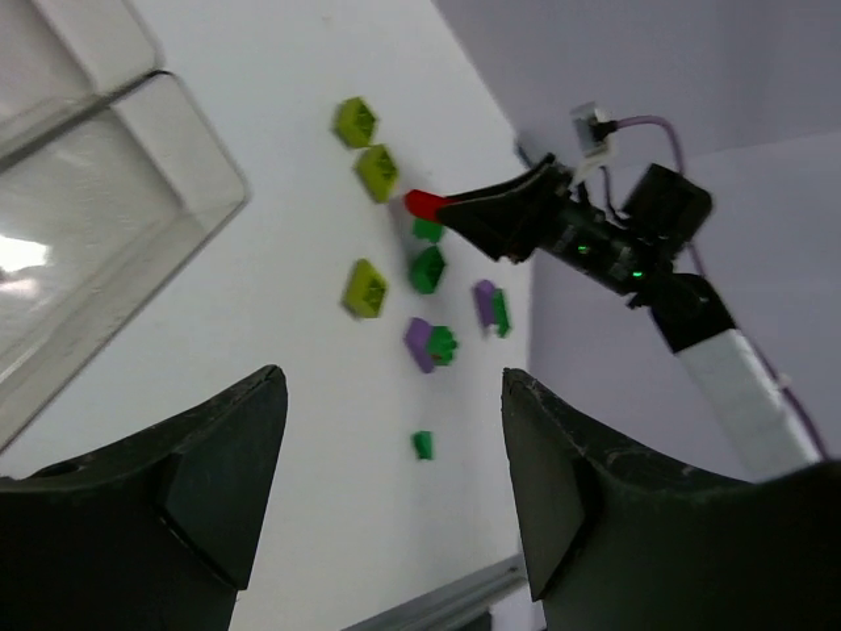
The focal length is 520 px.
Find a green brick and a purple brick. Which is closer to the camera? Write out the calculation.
Green brick: pixel (377, 171), depth ≈ 48.6 cm
Purple brick: pixel (418, 334), depth ≈ 55.9 cm
Depths: 48.6 < 55.9
Closer: green brick
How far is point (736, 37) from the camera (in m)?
0.649
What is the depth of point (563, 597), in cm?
8.9
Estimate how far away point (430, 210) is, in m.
0.521
